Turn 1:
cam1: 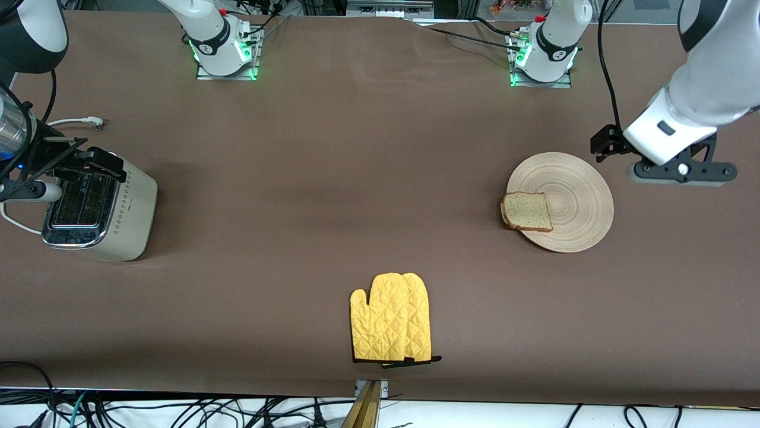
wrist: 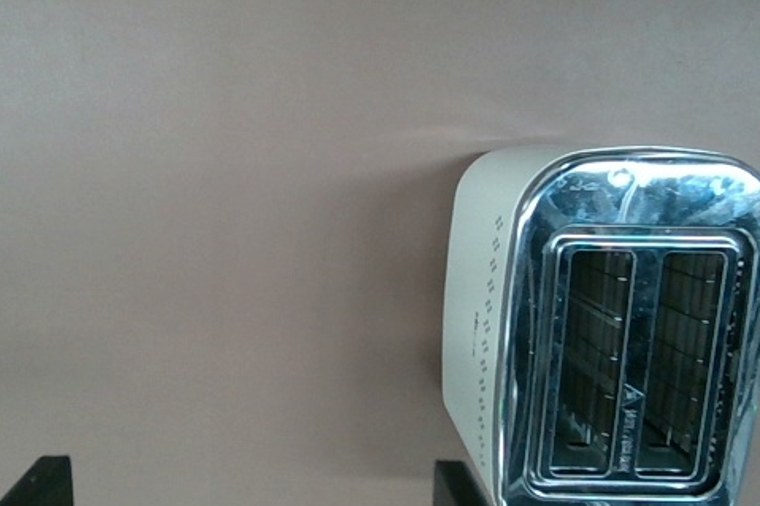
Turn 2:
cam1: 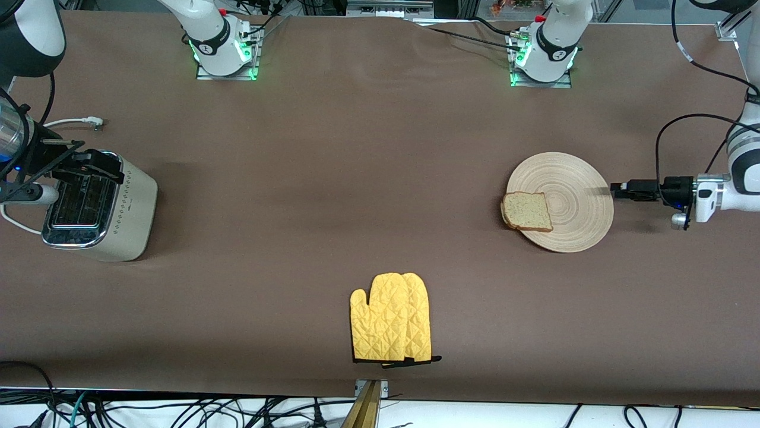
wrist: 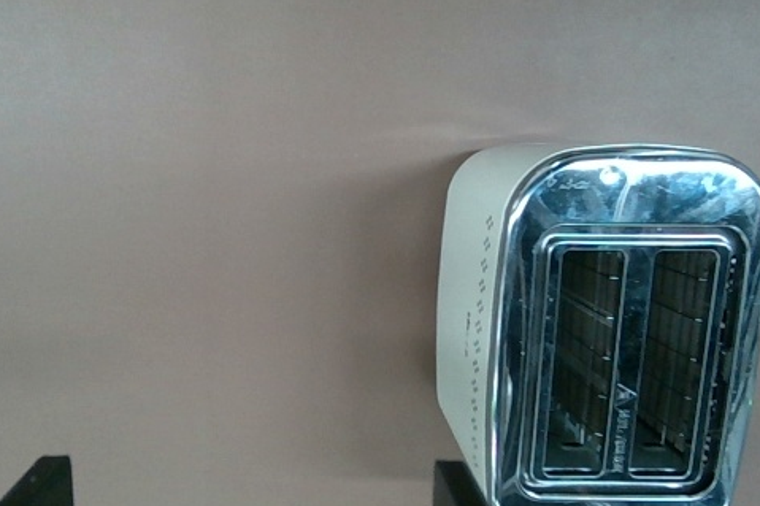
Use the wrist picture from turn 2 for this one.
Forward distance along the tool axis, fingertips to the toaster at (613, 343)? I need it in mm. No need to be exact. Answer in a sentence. Along where the gripper points, the separation between its tips and the toaster at (613, 343) is 186mm.
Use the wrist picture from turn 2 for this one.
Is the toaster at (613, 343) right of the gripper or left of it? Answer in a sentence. For alignment with the toaster at (613, 343), the direction of travel is right.
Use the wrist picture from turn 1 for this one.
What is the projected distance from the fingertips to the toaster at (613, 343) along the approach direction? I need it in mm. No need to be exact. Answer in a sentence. In the gripper's forward direction, the gap from the tips to the toaster at (613, 343) measures 194mm.
